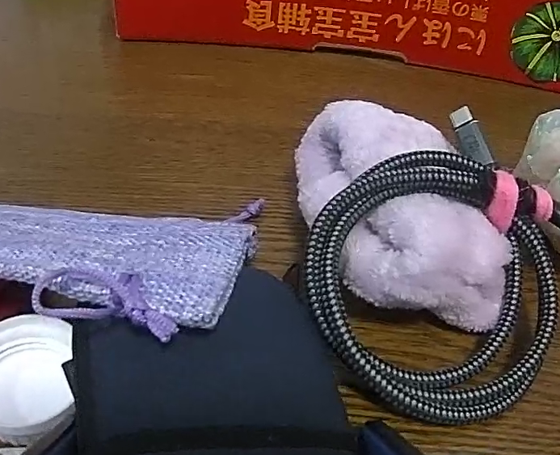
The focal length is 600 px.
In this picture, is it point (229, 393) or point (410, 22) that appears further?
point (410, 22)

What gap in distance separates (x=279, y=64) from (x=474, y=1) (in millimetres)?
128

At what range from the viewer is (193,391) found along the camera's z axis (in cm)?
13.5

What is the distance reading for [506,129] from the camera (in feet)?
1.056

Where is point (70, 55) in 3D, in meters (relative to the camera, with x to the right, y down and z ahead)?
(-0.134, -0.115, 0.366)

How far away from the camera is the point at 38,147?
27.8cm

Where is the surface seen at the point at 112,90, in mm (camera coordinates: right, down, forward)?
(-93, -78, 326)

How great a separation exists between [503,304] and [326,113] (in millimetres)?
95

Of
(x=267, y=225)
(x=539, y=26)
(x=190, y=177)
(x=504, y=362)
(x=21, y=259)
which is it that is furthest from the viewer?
(x=539, y=26)

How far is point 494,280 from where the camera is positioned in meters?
0.190

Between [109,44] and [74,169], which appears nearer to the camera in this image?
[74,169]

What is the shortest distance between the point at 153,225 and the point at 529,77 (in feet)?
0.922

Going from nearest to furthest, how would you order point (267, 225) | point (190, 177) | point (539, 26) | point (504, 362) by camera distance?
1. point (504, 362)
2. point (267, 225)
3. point (190, 177)
4. point (539, 26)

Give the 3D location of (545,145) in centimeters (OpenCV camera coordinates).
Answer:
(10.5, -3.4, 22.2)

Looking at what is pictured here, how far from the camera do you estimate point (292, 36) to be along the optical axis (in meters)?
0.370

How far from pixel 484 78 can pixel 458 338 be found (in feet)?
0.776

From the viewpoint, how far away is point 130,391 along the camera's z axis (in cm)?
13.1

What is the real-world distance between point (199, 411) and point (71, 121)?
0.706 ft

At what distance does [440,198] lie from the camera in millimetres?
199

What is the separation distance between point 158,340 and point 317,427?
0.045 metres

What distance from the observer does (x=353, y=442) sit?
13.1 centimetres

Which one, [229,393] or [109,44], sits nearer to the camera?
[229,393]

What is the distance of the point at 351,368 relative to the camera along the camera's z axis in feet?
0.563
